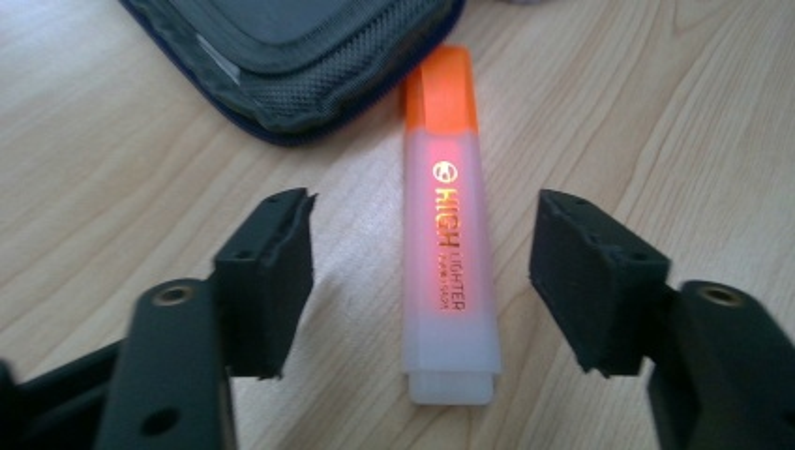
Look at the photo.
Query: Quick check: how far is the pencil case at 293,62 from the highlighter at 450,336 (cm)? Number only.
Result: 10.0
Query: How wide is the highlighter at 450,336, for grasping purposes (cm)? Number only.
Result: 2.4
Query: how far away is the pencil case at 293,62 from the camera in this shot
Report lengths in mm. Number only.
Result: 134
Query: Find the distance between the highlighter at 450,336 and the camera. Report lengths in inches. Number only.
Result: 4.1
